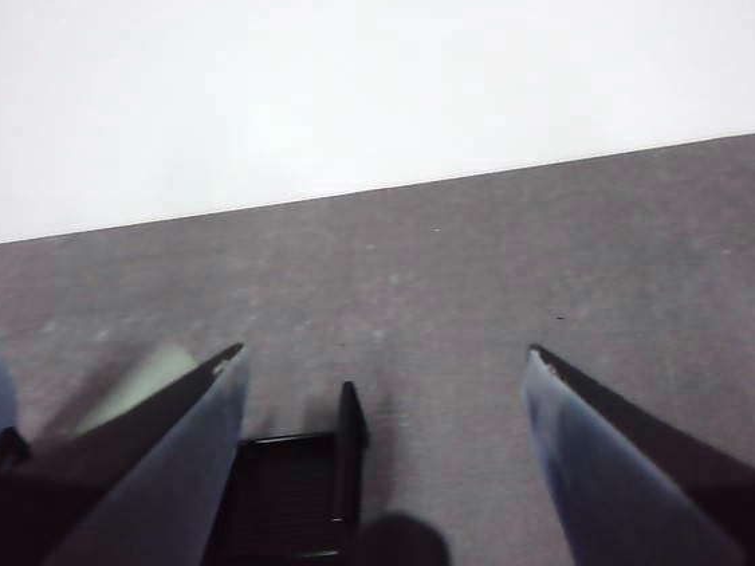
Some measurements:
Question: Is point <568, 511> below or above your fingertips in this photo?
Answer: Below

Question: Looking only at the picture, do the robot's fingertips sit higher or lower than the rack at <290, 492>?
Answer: Higher

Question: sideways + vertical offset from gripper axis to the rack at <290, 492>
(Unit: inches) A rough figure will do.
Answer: Left: 3 inches, down: 12 inches

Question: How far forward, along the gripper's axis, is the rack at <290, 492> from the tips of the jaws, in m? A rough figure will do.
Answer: 0.28 metres

